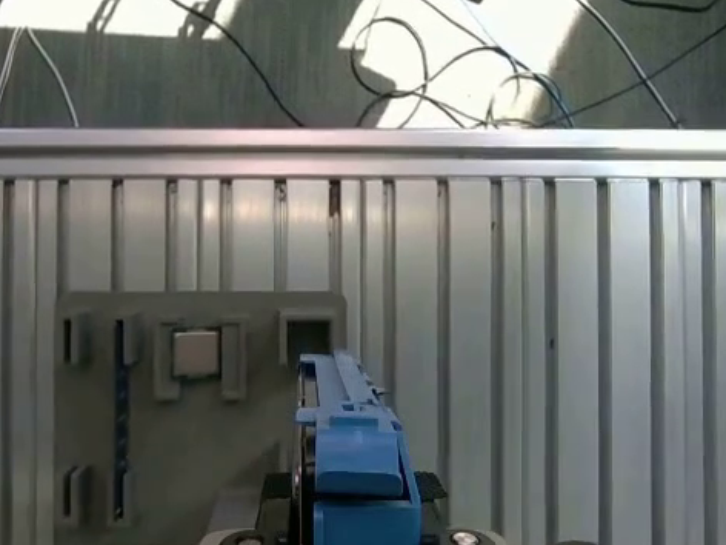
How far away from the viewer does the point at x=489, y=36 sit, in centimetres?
That's 133.4 centimetres.

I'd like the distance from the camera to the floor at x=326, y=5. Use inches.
Its depth is about 50.9 inches.

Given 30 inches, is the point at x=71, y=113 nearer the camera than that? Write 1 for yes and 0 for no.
0

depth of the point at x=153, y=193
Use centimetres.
Around 43.7 centimetres.

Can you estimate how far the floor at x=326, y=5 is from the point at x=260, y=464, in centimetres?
About 111.5 centimetres.

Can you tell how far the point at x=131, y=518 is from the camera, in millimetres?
About 408 millimetres.

